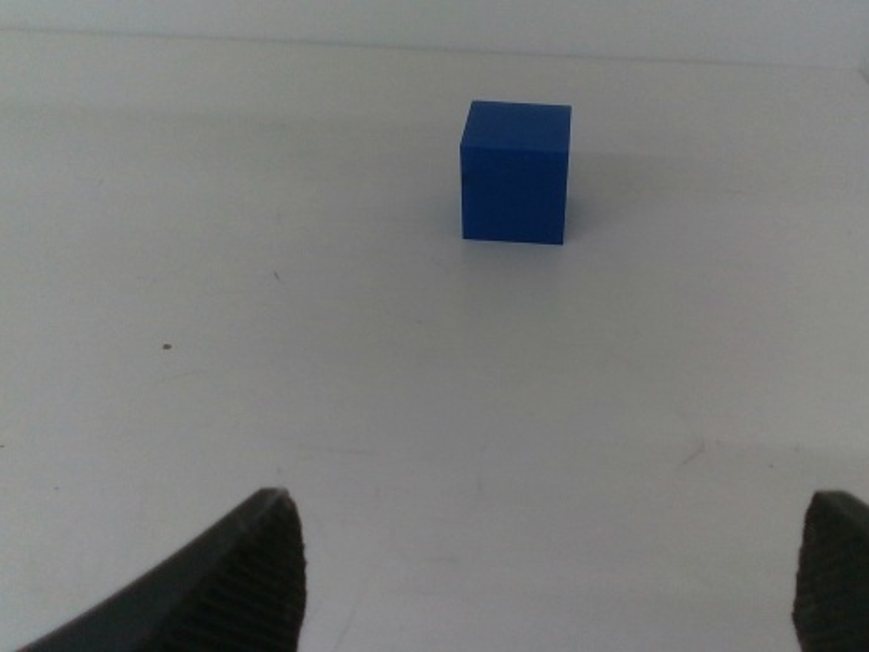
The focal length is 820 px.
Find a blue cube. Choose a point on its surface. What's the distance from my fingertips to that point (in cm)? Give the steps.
Where the fingertips would meet: pixel (558, 542), depth: about 11.9 cm
Blue cube: pixel (516, 171), depth: about 38.6 cm
Forward = object depth - fingertip depth = 38.6 - 11.9 = 26.7 cm
Right of the fingertips: about -0.5 cm
Down from the fingertips: about -10.4 cm
Total distance = sqrt(forward^2 + right^2 + down^2) = sqrt(26.7^2 + (-0.5)^2 + (-10.4)^2) = 28.7 cm
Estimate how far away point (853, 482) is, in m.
0.300
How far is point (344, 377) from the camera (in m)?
0.337
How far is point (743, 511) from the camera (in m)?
0.288
